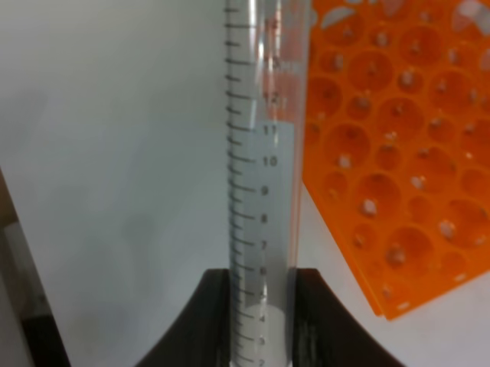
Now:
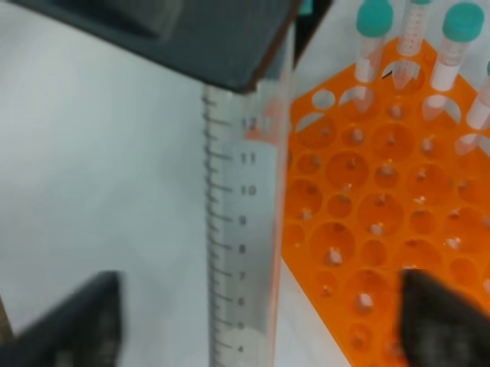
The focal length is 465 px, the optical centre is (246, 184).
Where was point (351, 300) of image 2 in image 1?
[359, 202]
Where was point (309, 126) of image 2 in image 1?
[336, 22]
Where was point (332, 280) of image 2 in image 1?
[342, 182]
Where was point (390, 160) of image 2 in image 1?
[416, 63]
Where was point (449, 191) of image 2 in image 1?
[471, 101]
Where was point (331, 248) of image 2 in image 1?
[344, 150]
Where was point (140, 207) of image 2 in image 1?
[151, 98]
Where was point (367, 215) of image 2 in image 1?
[385, 119]
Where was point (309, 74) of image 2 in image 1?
out of view
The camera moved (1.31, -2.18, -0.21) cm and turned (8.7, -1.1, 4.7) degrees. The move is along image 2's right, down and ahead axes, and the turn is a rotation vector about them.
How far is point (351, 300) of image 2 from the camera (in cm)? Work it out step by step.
Same point in image 1: (359, 202)
Lens distortion: small
Corrected for the turn = (359, 202) rotated by (-8.7, 1.1, -4.7) degrees = (374, 264)
Disparity in y = 264 − 300 = -36 px
Pixels from centre = 264 − 184 = 80 px
Depth = (focal length × move down − pixels from centre × move ahead) / disparity = (465 × (-2.18) − 80 × (-0.21)) / (-36) = (-1013.7 − (-16.8)) / (-36) = -996.9 / (-36) = 27.7 cm
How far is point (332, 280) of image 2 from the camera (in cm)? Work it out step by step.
Same point in image 1: (342, 182)
Lens distortion: small
Corrected for the turn = (342, 182) rotated by (-8.7, 1.1, -4.7) degrees = (355, 245)
Disparity in y = 245 − 280 = -35 px
Pixels from centre = 245 − 184 = 61 px
Depth = (focal length × move down − pixels from centre × move ahead) / disparity = (465 × (-2.18) − 61 × (-0.21)) / (-35) = (-1013.7 − (-12.81)) / (-35) = -1000.89 / (-35) = 28.6 cm
